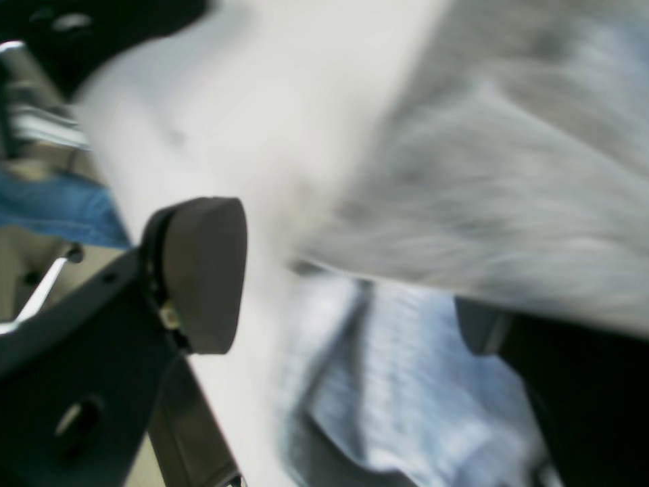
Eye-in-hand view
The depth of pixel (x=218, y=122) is 11 in.
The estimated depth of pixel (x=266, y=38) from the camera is 10 in.
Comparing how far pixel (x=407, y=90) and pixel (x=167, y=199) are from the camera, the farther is pixel (x=167, y=199).
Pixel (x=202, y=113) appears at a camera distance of 11 in.
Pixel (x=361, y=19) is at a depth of 9 in.
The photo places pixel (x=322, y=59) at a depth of 9 in.
